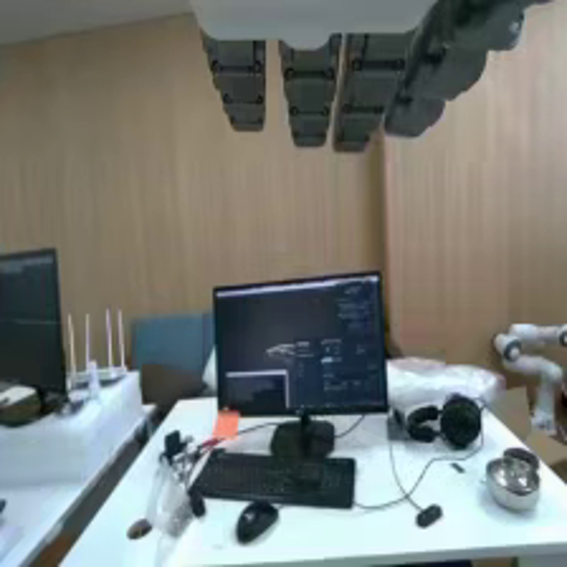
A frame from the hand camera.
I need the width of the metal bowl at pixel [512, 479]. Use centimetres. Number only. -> 10.9
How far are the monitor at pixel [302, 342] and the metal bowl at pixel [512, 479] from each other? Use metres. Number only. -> 0.598
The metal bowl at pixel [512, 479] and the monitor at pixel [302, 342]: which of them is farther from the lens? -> monitor
